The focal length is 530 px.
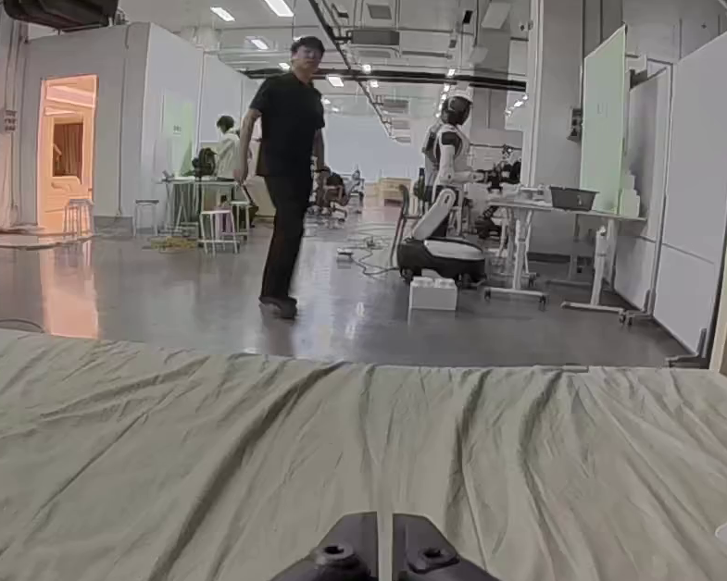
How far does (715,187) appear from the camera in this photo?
2294mm

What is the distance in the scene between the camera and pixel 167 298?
370.7 centimetres

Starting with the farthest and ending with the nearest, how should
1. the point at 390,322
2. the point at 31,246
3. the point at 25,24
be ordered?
the point at 25,24, the point at 31,246, the point at 390,322

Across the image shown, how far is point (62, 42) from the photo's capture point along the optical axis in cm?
638.5

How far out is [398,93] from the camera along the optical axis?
22.610 ft

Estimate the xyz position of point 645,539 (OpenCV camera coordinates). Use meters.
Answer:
(0.299, 0.267, 0.467)

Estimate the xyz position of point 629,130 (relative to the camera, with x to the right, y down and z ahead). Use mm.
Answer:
(2109, -1286, 3726)

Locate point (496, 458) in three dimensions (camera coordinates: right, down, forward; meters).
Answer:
(0.175, 0.222, 0.656)

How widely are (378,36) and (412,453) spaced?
24.411 feet

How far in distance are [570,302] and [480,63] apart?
4.358m

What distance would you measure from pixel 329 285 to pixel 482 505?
3.731m

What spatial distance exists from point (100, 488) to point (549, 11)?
247.80 inches

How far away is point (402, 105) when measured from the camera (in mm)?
6895

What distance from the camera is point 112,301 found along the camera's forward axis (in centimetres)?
358.9

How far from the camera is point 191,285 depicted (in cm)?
411.4

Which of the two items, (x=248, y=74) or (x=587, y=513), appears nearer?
(x=587, y=513)

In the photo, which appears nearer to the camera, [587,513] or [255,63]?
[587,513]

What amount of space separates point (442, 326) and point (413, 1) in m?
5.884

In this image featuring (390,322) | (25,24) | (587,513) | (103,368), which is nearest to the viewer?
(587,513)

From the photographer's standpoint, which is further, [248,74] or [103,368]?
[248,74]

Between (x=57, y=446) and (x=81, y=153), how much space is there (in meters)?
7.641

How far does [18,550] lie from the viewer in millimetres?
402

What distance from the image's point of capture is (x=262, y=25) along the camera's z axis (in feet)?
23.788
